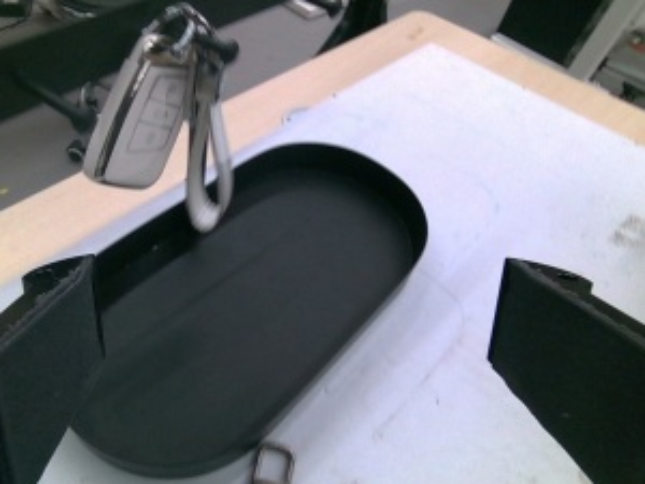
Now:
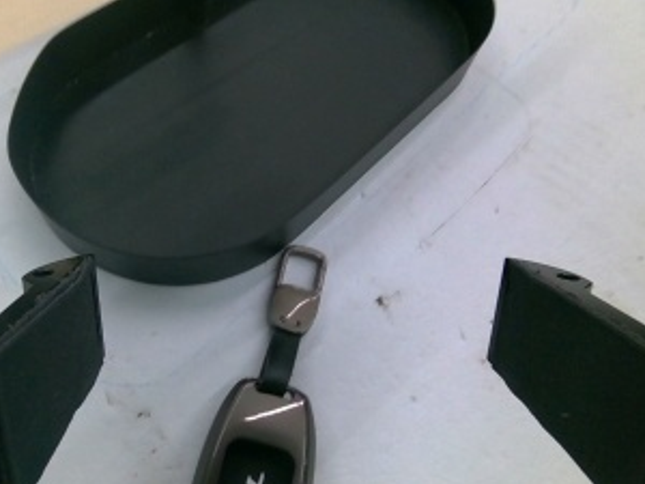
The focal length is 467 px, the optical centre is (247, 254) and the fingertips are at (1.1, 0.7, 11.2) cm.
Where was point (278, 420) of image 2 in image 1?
out of view
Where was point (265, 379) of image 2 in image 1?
out of view
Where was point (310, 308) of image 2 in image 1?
out of view
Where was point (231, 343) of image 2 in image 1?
out of view
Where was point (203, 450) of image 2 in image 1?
out of view
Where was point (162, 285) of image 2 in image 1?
[156, 478]
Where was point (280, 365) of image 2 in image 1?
out of view
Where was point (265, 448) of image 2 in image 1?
out of view
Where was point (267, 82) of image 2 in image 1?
[249, 288]
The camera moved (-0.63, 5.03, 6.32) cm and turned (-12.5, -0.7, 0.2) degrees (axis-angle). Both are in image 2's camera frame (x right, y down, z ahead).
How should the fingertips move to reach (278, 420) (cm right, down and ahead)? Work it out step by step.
Same point in image 1: out of view, so can't triangulate
Depth by eye ≈ 16.9 cm
Right of the camera = (x - centre x) × depth / focal length = (278 - 247) × 16.9 / 467 = 1.1 cm
Down from the camera = (y - centre y) × depth / focal length = (420 - 254) × 16.9 / 467 = 6.0 cm
Offset = (right, down, depth) - fingertips = (1.1, 6.0, 16.9) - (1.1, 0.7, 11.2) = (0.0, 5.3, 5.7) cm
Would the fingertips close on that exact spot? no
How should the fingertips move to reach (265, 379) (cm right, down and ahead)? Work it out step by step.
Same point in image 1: out of view, so can't triangulate
Depth by eye ≈ 17.7 cm
Right of the camera = (x - centre x) × depth / focal length = (265 - 247) × 17.7 / 467 = 0.7 cm
Down from the camera = (y - centre y) × depth / focal length = (379 - 254) × 17.7 / 467 = 4.7 cm
Offset = (right, down, depth) - fingertips = (0.7, 4.7, 17.7) - (1.1, 0.7, 11.2) = (-0.4, 4.0, 6.5) cm
Would the fingertips close on that exact spot? no
